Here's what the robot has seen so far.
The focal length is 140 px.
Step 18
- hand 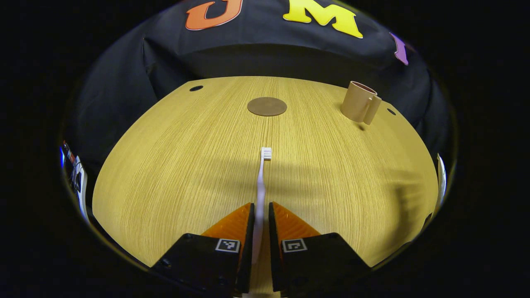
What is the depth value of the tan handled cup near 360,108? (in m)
~0.225 meters
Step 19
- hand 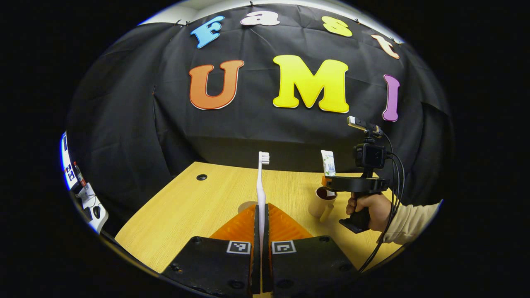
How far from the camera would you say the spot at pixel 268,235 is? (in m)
~0.081 meters
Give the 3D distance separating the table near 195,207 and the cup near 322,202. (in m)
~0.410 meters
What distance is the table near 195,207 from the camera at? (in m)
~0.377 meters
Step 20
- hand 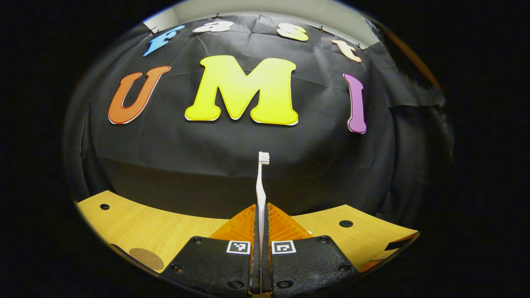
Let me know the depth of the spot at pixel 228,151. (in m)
~0.351 meters
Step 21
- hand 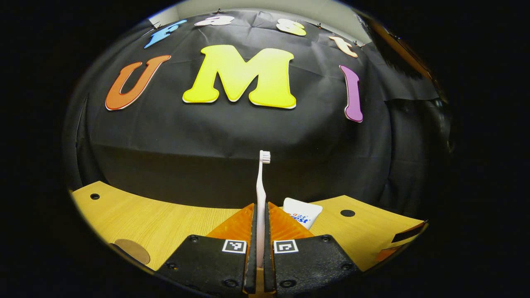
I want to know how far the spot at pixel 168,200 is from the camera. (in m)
~0.284 meters
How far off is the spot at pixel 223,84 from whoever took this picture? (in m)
~0.334 meters
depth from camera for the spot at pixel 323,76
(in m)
~0.415 meters
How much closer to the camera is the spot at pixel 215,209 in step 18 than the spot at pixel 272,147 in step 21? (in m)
0.222 meters
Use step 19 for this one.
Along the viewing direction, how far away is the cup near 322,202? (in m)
~0.317 meters
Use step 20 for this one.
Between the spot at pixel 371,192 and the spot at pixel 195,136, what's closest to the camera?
the spot at pixel 195,136
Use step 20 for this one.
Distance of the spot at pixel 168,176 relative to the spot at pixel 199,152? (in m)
~0.132 meters
